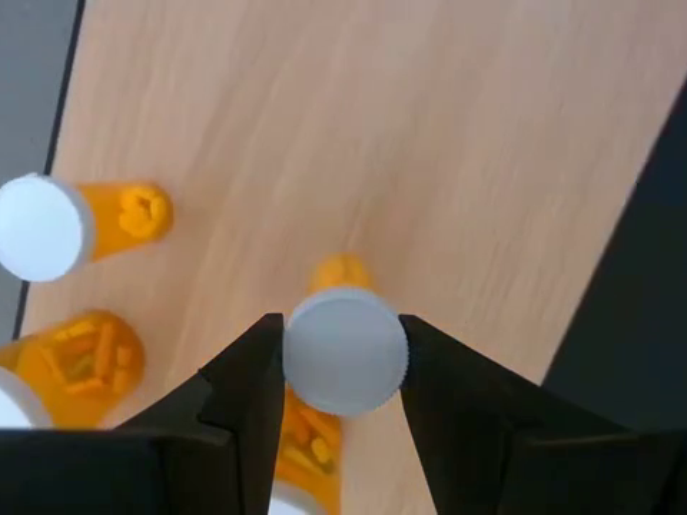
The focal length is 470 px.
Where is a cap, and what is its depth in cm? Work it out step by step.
Position in the image: (345, 338)
Edge pixels: (344, 288), (344, 415)
Apparent span = 415 - 288 = 127 px
Physical span ≈ 2.7 cm
Distance = focal length * physical span / apparent span = 470 * 2.7 / 127 = 10.0 cm
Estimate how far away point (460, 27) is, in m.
0.146
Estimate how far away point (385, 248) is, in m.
0.161
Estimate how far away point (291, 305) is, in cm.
16.9
